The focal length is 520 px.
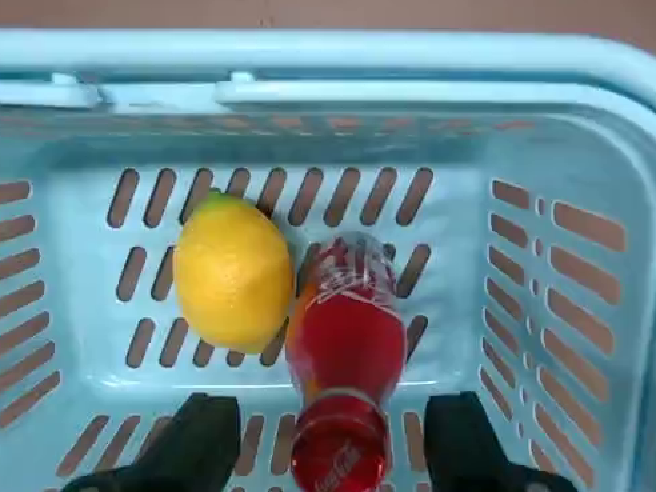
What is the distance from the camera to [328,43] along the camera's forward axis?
0.124 meters

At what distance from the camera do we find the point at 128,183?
0.315 metres

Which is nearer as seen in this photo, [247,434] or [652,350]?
[652,350]

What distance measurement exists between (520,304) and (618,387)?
0.274 ft

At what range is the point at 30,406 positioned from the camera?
0.300 metres

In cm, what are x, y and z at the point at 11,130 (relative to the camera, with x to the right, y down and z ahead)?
(-12.9, -4.8, 22.1)

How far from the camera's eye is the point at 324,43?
124mm

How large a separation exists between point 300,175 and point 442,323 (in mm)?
129

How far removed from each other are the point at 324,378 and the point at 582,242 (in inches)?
4.35

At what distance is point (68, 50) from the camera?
128mm

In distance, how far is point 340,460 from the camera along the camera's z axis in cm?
14.3

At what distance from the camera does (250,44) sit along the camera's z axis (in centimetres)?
12.5

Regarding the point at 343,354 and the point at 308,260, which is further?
the point at 308,260

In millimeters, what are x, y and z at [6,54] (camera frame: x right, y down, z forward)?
(-77, -46, 129)

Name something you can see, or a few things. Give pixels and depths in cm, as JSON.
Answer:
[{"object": "blue basket", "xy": [603, 58], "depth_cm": 12.2}, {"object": "dimpled yellow fruit", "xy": [231, 275], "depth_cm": 26.7}]

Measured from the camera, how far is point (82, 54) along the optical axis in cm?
12.8

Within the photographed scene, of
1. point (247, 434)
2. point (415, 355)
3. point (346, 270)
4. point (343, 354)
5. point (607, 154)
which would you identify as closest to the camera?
point (607, 154)

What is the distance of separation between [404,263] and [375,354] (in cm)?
13.7
